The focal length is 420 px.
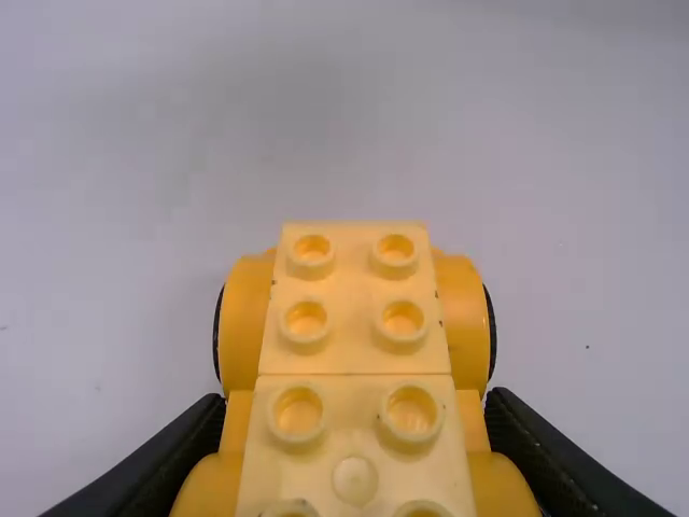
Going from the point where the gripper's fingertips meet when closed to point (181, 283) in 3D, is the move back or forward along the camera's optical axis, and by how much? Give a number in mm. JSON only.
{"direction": "forward", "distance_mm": 33}

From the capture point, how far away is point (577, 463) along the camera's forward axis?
61mm

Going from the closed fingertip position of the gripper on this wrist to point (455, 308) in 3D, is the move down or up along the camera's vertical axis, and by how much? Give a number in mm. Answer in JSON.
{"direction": "up", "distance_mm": 25}

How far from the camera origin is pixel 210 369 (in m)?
0.111

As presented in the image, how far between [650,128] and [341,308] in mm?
187

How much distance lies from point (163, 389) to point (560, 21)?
29.6 centimetres

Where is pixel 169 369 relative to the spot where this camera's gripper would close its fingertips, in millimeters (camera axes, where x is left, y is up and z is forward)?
(49, 6, 16)

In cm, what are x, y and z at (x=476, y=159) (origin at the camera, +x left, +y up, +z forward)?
(-4.9, 4.1, 16.9)

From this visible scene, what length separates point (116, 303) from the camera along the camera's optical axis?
4.85 inches

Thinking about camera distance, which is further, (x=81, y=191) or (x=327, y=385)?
(x=81, y=191)

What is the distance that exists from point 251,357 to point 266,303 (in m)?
0.011

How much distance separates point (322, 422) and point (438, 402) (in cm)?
1.8

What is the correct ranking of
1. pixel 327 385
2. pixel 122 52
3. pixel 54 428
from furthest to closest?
1. pixel 122 52
2. pixel 54 428
3. pixel 327 385

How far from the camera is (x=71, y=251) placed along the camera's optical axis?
13.5 centimetres

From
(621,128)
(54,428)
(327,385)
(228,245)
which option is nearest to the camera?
(327,385)

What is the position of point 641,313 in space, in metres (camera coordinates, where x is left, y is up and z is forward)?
(-0.086, -0.015, 0.125)

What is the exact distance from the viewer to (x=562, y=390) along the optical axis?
0.360 ft

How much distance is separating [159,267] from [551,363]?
4.70 inches

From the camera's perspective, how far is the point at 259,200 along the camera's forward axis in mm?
152

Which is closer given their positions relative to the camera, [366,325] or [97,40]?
[366,325]

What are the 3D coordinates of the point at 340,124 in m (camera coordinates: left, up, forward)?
(0.006, 0.060, 0.183)

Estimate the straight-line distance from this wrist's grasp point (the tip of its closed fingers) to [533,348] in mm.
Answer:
56

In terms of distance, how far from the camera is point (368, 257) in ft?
0.275

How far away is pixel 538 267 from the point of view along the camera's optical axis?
0.135 m

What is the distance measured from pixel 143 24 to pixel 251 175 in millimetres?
158

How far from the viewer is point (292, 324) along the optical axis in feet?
0.247

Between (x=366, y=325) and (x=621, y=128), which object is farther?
(x=621, y=128)
